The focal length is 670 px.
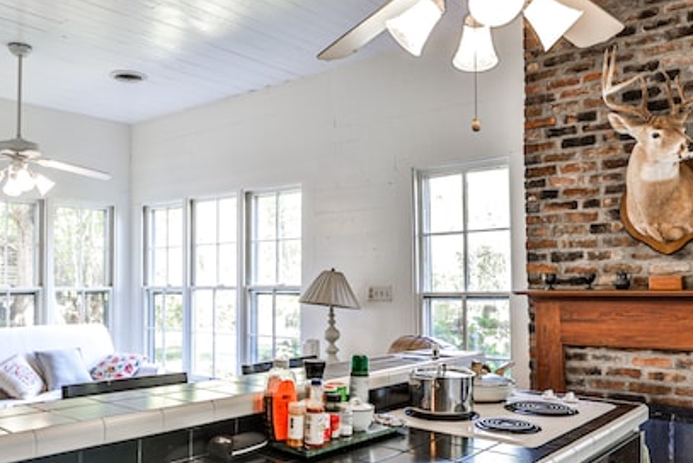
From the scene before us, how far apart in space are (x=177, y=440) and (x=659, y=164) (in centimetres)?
265

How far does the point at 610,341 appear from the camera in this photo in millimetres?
3498

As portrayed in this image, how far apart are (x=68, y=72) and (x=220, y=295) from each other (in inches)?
85.0

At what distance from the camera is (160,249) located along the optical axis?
6315mm

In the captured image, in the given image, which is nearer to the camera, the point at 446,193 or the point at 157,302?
the point at 446,193

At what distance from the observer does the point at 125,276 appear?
6.41m

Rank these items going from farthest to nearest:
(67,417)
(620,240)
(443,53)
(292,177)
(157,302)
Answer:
(157,302), (292,177), (443,53), (620,240), (67,417)

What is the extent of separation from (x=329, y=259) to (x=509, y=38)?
190cm

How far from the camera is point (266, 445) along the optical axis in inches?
68.4

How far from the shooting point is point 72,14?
12.3 feet

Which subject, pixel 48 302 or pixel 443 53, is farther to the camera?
pixel 48 302

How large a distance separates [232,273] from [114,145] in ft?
6.27

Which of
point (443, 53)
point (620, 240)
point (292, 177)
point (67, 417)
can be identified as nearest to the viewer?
point (67, 417)

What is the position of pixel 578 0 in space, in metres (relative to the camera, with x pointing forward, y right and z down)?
(2.12, 0.70, -0.70)

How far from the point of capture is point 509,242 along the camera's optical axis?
404cm

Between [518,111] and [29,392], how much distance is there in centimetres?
376

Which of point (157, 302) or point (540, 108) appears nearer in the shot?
point (540, 108)

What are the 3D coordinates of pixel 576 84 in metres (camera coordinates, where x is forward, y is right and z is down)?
(3.72, 1.22, -0.79)

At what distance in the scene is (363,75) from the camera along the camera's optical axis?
472 cm

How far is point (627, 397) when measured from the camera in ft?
11.3

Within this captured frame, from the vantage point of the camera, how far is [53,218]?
19.3 feet

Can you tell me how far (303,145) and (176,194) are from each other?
5.22 feet

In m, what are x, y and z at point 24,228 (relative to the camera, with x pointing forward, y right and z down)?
(5.73, -2.87, -0.03)
